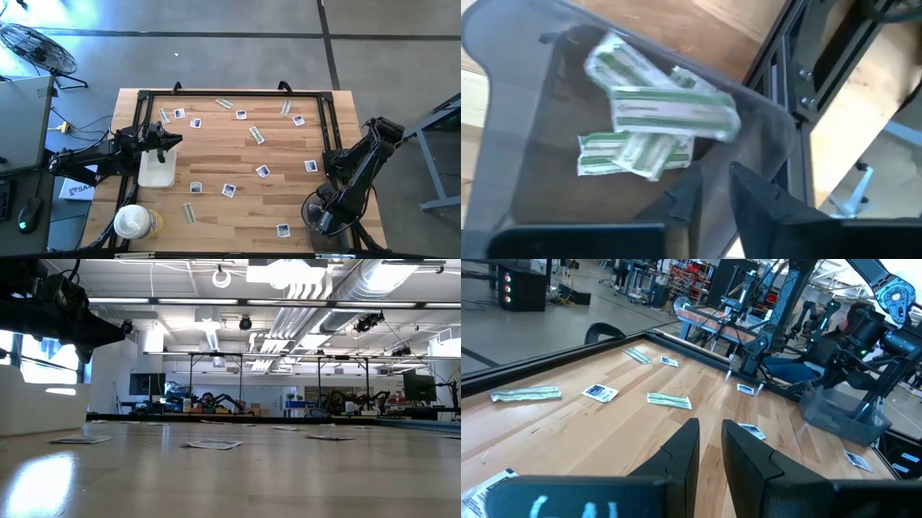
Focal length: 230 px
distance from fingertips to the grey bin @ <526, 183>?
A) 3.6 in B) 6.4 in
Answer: B) 6.4 in
